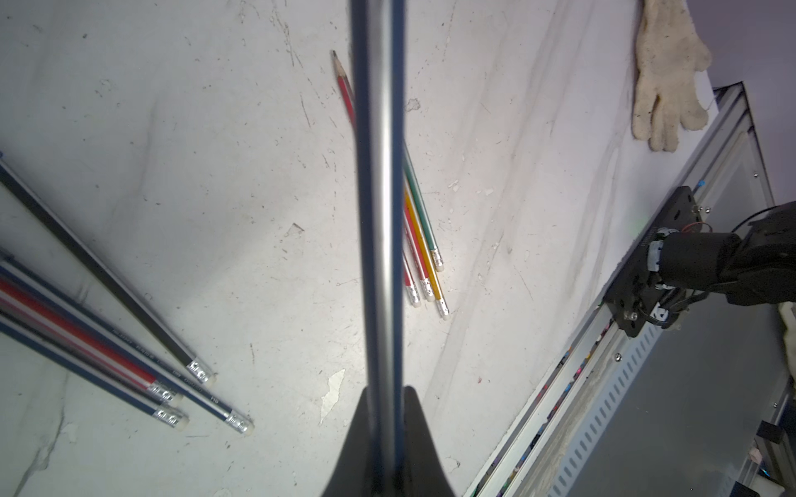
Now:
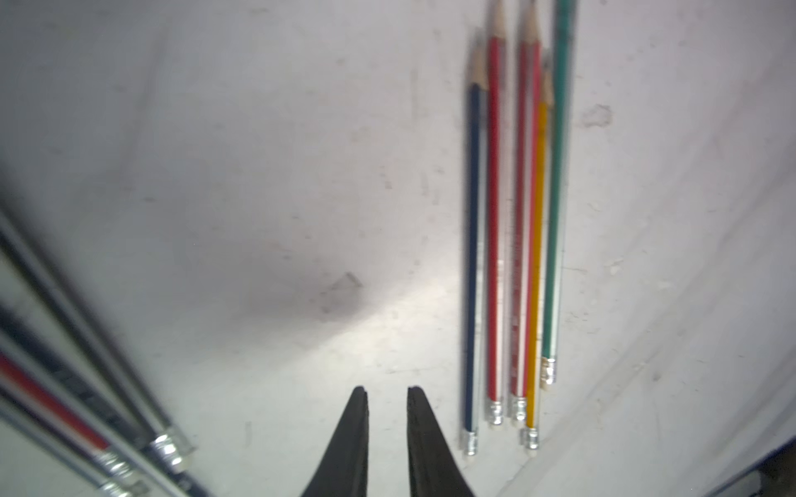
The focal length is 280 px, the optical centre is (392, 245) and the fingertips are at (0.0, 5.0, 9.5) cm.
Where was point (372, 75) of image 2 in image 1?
[278, 107]
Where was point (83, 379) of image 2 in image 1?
[127, 334]
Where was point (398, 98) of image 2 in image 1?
[296, 117]
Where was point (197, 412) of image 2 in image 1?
[213, 344]
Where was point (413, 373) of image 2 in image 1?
[353, 282]
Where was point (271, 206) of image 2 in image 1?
[236, 192]
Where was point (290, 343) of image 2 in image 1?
[267, 279]
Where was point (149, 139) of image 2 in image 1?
[153, 168]
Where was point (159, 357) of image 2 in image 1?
[180, 309]
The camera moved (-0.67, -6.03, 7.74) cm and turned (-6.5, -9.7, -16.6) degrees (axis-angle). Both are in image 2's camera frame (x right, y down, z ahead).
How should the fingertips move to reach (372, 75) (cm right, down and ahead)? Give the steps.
Match in image 1: (278, 107)
Lens distortion: small, but non-square pixels can throw off triangulation
Depth ≈ 10.3 cm
Right of the camera ≈ -0.7 cm
Down from the camera ≈ -5.9 cm
From the fingertips = (right, down, depth) − fingertips = (-0.7, -5.9, 10.3) − (0.0, 5.0, 9.5) = (-0.7, -10.9, 0.8) cm
Between the fingers? no
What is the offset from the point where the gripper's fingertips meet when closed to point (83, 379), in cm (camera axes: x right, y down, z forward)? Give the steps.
Match in image 1: (127, 334)
Lens distortion: small
Corrected for the turn = (127, 334) rotated by (6.5, 9.7, 16.6) degrees = (200, 230)
Disparity in y = 230 − 379 = -149 px
Pixels from centre = 230 − 245 = -15 px
Depth = (focal length × move down − pixels from centre × move ahead) / disparity = (280 × (-6.03) − (-15) × 7.74) / (-149) = (-1688.4 − (-116.1)) / (-149) = -1572.3 / (-149) = 10.6 cm
Right of the camera ≈ -11.7 cm
Down from the camera ≈ 4.7 cm
From the fingertips = (right, down, depth) − fingertips = (-11.7, 4.7, 10.6) − (0.0, 5.0, 9.5) = (-11.7, -0.3, 1.1) cm
Between the fingers? no
